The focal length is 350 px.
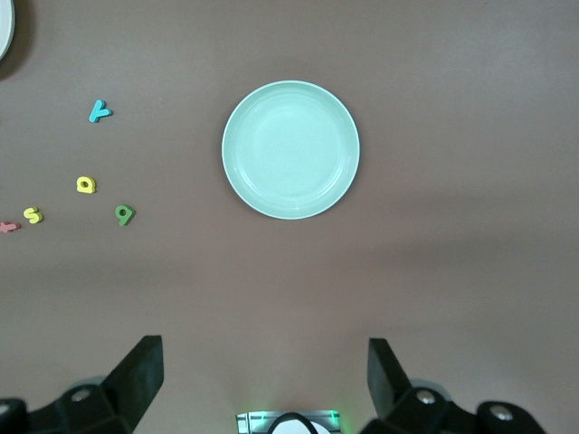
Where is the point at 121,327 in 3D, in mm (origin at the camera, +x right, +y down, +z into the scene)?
(-303, 195, 619)

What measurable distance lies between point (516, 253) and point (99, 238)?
2.253 ft

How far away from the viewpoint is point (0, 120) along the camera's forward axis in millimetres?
522

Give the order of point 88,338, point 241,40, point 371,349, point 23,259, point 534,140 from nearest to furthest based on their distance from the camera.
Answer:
point 371,349
point 241,40
point 534,140
point 23,259
point 88,338

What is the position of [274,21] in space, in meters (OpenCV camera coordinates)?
(-0.024, -0.273, 0.481)

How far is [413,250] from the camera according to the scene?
57.2cm

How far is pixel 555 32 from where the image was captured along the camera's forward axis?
1.581 feet

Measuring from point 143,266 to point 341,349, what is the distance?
0.374 metres

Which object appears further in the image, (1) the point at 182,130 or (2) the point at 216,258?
(2) the point at 216,258

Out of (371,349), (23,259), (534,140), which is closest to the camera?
(371,349)

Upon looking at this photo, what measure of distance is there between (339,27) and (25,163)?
515 millimetres

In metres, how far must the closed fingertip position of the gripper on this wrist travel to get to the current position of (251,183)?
0.392

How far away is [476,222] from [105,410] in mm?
580

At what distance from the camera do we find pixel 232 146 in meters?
0.514

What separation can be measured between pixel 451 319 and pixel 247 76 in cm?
52.3

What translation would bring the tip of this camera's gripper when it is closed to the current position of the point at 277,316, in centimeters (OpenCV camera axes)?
(-1.4, 11.0, 44.4)

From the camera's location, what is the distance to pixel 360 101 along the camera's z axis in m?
0.509

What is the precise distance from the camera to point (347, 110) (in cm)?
51.3

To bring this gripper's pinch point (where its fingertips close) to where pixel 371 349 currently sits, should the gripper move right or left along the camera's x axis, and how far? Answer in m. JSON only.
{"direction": "right", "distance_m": 0.043}

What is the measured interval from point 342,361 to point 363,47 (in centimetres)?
52.0

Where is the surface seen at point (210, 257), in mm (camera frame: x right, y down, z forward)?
(-135, 64, 579)

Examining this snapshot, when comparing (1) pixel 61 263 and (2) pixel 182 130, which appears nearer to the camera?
(2) pixel 182 130

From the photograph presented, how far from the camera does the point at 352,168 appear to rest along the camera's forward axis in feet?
1.685

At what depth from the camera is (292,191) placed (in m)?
0.542

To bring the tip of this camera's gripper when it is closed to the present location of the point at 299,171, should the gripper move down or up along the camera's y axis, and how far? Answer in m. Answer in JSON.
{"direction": "up", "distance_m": 0.131}

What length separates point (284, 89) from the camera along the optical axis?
0.491 meters

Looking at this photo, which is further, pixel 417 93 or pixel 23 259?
pixel 23 259
